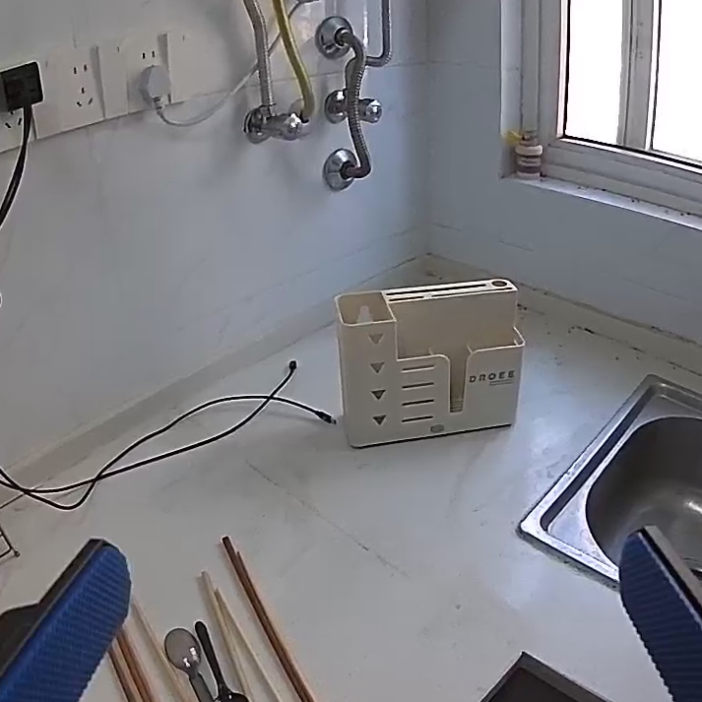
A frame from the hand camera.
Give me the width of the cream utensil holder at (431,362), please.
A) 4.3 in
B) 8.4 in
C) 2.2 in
B) 8.4 in
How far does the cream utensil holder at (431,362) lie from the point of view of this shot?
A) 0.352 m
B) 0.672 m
B) 0.672 m
